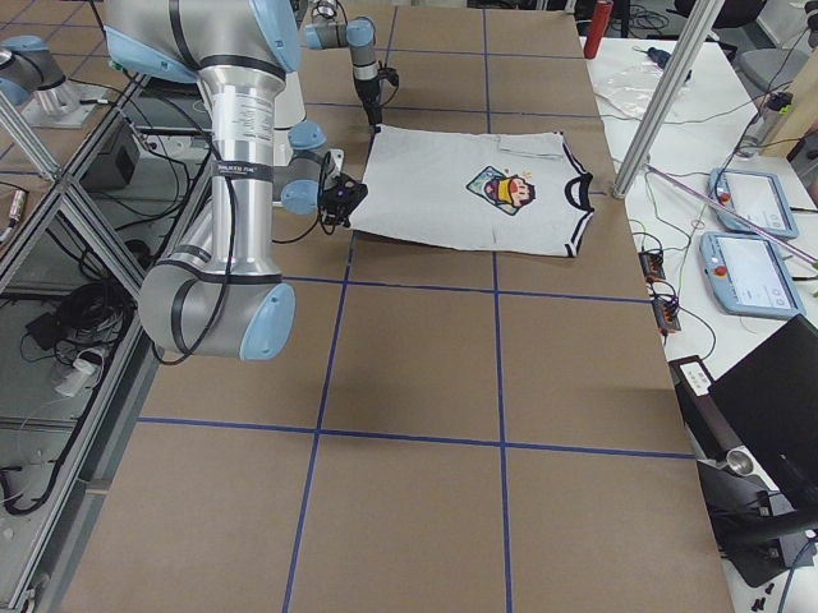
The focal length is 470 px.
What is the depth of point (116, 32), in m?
0.633
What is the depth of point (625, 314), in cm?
119.3
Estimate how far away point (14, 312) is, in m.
2.060
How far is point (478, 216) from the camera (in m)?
1.386
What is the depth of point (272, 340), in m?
0.680
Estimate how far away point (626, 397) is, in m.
1.066
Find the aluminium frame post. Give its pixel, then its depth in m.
(699, 22), 1.016 m
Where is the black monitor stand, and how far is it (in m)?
(762, 530), 0.878 m
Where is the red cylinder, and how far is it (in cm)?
(601, 19), 197.8 cm
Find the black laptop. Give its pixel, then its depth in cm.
(767, 401), 87.7 cm
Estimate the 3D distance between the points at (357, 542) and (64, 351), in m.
1.675
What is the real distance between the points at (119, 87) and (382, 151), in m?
1.141
